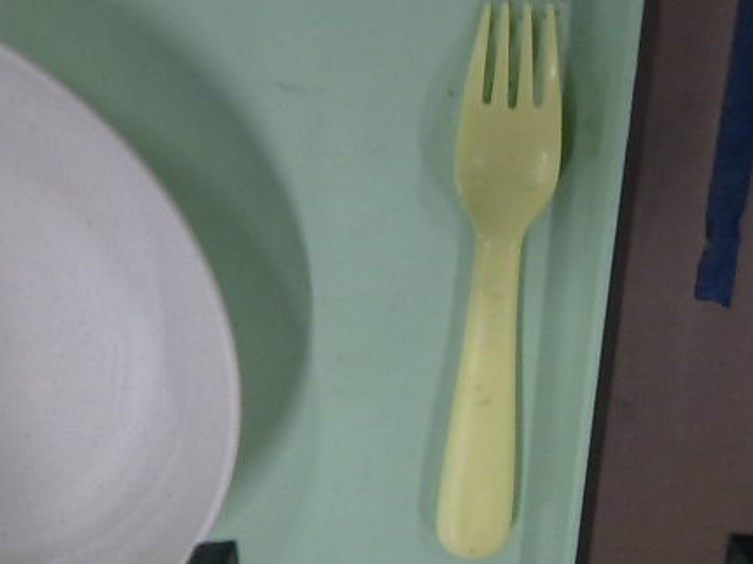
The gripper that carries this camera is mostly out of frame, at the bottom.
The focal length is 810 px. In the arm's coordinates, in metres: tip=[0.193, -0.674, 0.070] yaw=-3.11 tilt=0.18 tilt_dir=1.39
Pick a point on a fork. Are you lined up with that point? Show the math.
Fork: at (509, 140)
Where the gripper would land: (470, 405)
Error right in the picture ≈ 0.010 m
Error up in the picture ≈ 0.075 m
Picture right, in the arm's axes = (cos(yaw), sin(yaw)) = (cos(-3.11), sin(-3.11)) = (-1.000, -0.032)
Picture up, in the arm's axes = (-sin(yaw), cos(yaw)) = (0.032, -1.000)
Move = error right × picture right + error up × picture up = 0.010 × (-1.000, -0.032) + 0.075 × (0.032, -1.000) = (-0.008, -0.075) m
Target = tip + move = (0.193, -0.674) + (-0.008, -0.075) = (0.185, -0.749) m
Length of the move = √((-0.008)² + (-0.075)²) = 0.075 m
Lined up (within 0.02 m)? 0.075 ≥ 0.02, so no
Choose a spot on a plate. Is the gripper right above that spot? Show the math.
Plate: at (48, 332)
Where the gripper would land: (470, 405)
Error right in the picture ≈ -0.118 m
Error up in the picture ≈ 0.023 m
Picture right, in the arm's axes = (cos(yaw), sin(yaw)) = (cos(-3.11), sin(-3.11)) = (-1.000, -0.032)
Picture up, in the arm's axes = (-sin(yaw), cos(yaw)) = (0.032, -1.000)
Move = error right × picture right + error up × picture up = -0.118 × (-1.000, -0.032) + 0.023 × (0.032, -1.000) = (0.119, -0.019) m
Target = tip + move = (0.193, -0.674) + (0.119, -0.019) = (0.312, -0.693) m
Length of the move = √(0.119² + (-0.019)²) = 0.121 m
Lined up (within 0.02 m)? 0.121 ≥ 0.02, so no
